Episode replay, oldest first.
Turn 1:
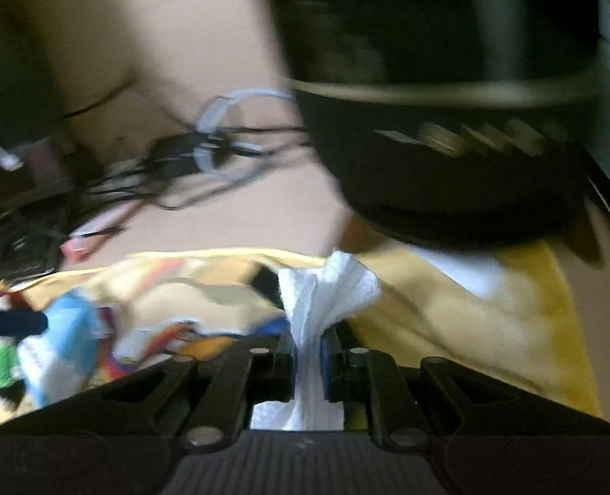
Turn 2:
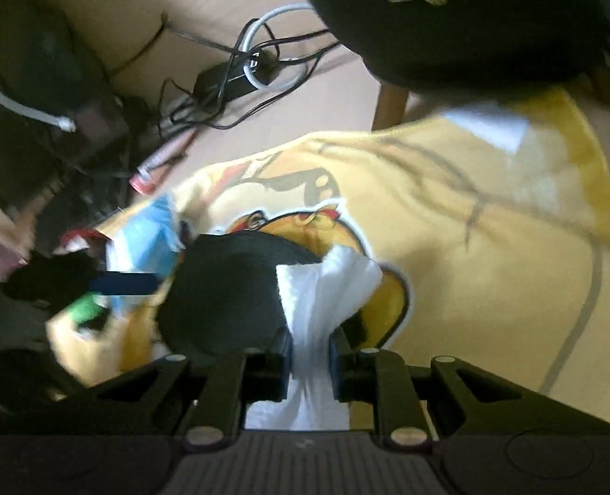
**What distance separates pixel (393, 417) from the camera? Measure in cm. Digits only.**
6.2

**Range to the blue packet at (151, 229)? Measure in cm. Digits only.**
29.7

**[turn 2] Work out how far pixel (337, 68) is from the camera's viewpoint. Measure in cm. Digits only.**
36.3

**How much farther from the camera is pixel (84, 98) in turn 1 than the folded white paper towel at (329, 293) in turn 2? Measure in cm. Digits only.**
25.6

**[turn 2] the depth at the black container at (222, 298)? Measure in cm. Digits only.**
22.5

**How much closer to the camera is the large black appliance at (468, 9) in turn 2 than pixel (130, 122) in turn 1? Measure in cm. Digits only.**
31.3

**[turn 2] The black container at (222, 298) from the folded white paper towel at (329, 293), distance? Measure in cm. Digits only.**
10.4

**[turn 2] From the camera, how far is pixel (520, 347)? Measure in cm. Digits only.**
14.5

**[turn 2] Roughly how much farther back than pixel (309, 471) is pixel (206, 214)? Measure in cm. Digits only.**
29.3

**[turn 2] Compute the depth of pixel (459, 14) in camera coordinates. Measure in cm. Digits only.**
12.5

